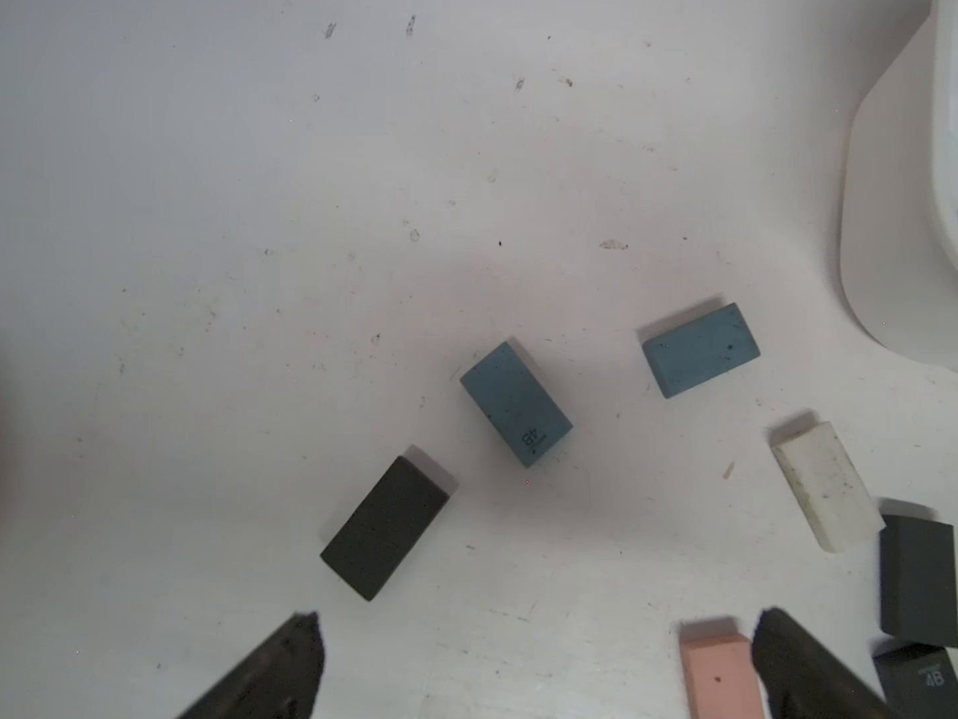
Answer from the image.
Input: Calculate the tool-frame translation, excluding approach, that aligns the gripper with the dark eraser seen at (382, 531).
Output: 5.7 cm to the left, then 3.7 cm down
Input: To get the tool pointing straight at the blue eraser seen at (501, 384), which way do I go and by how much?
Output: 1.2 cm to the left, then 0.3 cm up
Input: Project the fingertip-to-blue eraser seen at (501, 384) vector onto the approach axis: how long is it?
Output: 10.0 cm
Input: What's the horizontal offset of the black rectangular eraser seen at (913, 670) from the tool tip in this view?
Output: 14.5 cm to the right
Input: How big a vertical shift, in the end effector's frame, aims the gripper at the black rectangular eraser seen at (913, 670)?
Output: 8.1 cm down
